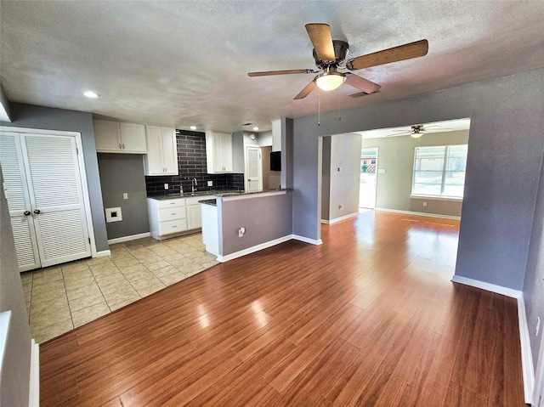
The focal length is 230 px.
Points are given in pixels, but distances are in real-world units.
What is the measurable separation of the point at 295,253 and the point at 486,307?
2458 mm

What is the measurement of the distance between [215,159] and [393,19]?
482cm

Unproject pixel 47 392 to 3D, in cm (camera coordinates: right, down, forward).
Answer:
(-153, 129, 159)

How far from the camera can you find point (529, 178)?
2.42 m

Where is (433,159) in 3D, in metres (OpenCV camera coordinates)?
(4.60, -1.26, 6.66)

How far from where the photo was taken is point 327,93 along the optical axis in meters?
2.92

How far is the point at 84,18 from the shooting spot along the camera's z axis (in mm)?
1438

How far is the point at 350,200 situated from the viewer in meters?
6.83

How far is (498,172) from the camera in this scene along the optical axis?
2590 mm

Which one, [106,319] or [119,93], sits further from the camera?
[119,93]

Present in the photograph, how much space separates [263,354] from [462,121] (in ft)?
19.5

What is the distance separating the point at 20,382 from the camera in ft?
4.09

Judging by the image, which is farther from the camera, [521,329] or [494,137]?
[494,137]

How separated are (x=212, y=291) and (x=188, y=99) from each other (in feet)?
8.17

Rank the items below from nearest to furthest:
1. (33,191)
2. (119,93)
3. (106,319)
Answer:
(106,319), (119,93), (33,191)

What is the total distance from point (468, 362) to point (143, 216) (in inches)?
217

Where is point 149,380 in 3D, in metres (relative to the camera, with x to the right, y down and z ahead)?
(-0.88, 1.27, 1.67)

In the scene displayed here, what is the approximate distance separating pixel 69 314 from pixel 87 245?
180cm

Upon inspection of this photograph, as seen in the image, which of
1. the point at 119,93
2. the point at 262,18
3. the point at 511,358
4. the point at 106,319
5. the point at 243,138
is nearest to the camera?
the point at 262,18

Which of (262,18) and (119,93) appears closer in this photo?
(262,18)

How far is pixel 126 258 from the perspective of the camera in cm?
390

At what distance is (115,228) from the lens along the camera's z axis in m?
4.74

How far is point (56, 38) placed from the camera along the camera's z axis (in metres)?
1.65
